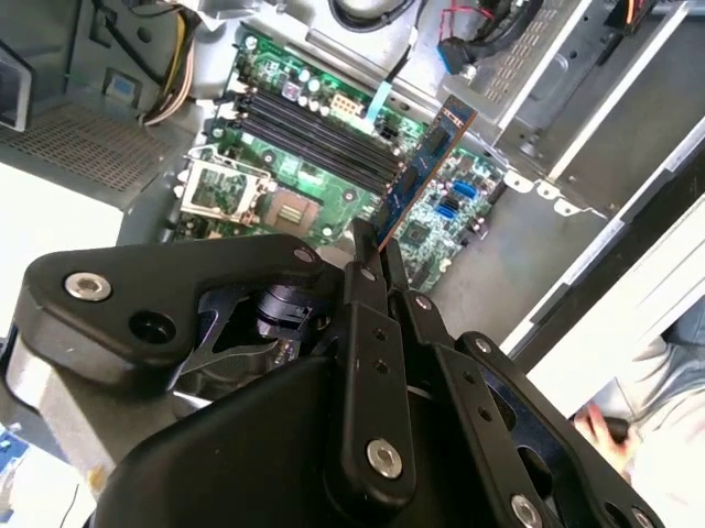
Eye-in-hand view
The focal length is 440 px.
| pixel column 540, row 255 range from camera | 31.2 centimeters |
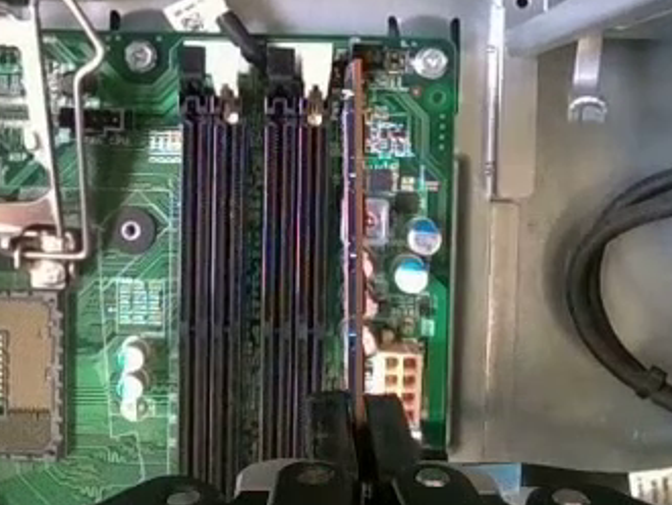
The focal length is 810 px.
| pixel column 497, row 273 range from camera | 22.0 centimeters |
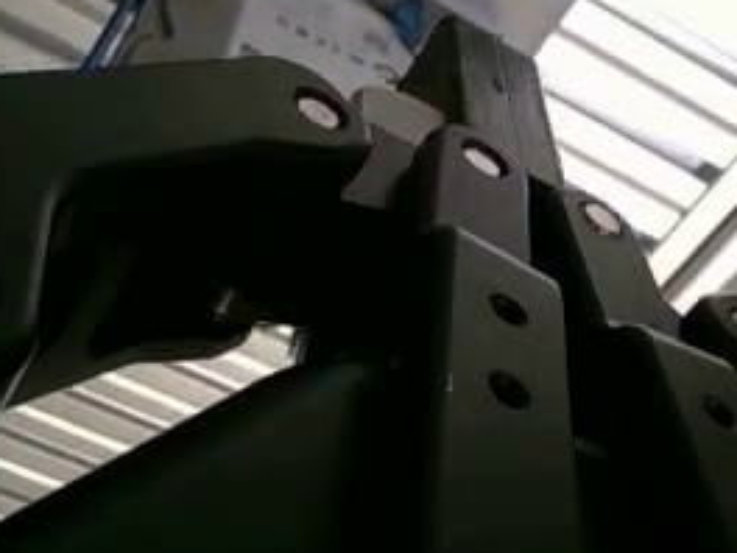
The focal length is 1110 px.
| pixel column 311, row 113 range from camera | 11.1 centimeters |
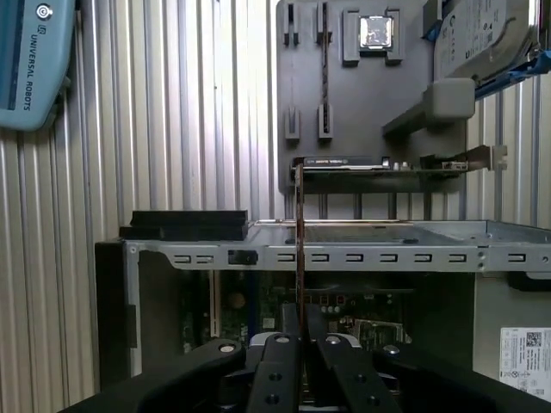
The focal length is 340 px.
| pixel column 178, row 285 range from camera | 38.4 centimeters |
